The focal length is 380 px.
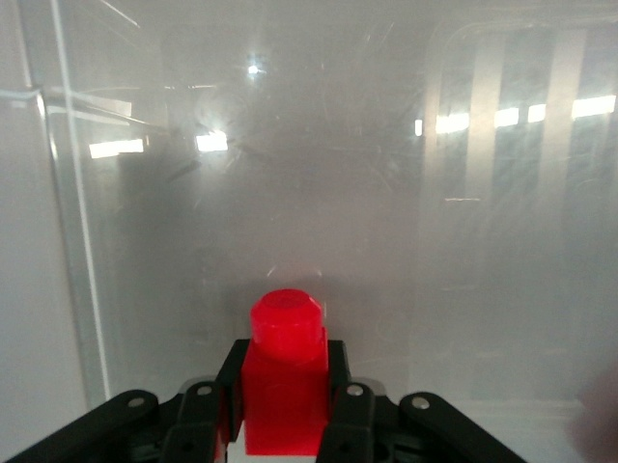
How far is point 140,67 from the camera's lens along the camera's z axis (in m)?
0.139

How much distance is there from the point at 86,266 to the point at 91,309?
0.064 ft

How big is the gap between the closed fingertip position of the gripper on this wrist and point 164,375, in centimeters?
5.7

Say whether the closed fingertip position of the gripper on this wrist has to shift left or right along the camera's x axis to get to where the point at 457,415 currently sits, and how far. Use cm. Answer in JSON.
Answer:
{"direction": "right", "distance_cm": 5.1}

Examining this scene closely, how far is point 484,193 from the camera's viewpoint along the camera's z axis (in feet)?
0.477

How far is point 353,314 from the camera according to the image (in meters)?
0.159

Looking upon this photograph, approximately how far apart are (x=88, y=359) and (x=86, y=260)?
0.155 feet

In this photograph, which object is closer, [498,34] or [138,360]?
[498,34]

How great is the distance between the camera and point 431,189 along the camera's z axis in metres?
0.146

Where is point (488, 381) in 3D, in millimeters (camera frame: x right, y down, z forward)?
(78, 64, 164)

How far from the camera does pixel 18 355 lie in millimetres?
170

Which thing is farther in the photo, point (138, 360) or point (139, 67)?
point (138, 360)

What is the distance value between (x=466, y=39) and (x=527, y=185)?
5.9cm

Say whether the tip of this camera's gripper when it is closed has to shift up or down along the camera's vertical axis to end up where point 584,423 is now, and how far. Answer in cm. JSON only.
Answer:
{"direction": "down", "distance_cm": 2.3}

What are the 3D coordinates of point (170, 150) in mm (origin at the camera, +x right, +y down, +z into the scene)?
(-55, -33, 146)

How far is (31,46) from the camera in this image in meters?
0.140

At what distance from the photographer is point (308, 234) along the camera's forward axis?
0.151m

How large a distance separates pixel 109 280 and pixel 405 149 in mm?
134

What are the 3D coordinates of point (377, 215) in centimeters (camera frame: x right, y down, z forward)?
(2.6, -0.8, 14.9)

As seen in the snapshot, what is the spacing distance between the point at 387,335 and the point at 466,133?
0.087 metres

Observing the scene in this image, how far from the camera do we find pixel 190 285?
0.158 meters

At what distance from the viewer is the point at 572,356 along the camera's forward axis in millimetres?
160

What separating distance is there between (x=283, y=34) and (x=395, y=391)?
0.153 m

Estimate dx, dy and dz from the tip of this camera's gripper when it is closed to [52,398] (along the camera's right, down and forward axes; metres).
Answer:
(-0.111, 0.014, 0.010)
